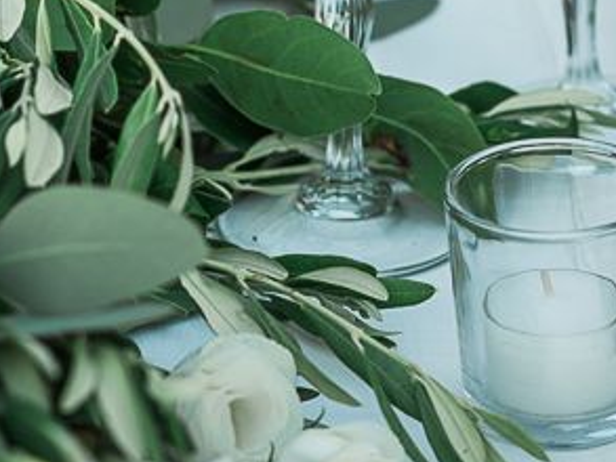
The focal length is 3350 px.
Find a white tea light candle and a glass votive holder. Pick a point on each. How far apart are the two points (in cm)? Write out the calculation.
White tea light candle: pixel (556, 343), depth: about 80.0 cm
Glass votive holder: pixel (558, 284), depth: about 79.9 cm
Difference in the image plane: about 1.4 cm
Depth difference = 80.0 - 79.9 = 0.1 cm
Distance = sqrt(difference in the image plane^2 + depth difference^2) = sqrt(1.4^2 + 0.1^2) = 1.4 cm
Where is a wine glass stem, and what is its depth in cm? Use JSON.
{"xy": [352, 22], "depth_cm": 89.8}
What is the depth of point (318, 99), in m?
0.86
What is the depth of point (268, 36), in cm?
86.9
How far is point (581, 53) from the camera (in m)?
0.97
